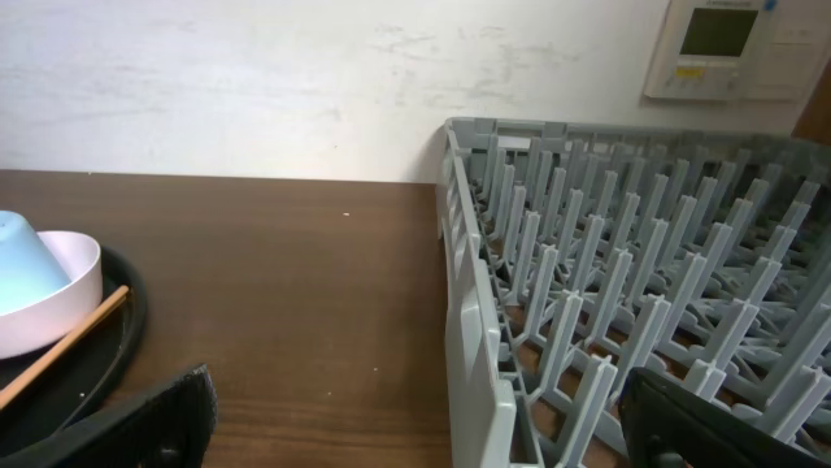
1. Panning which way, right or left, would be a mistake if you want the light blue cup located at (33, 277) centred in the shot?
Right
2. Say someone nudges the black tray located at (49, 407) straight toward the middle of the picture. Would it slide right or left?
Right
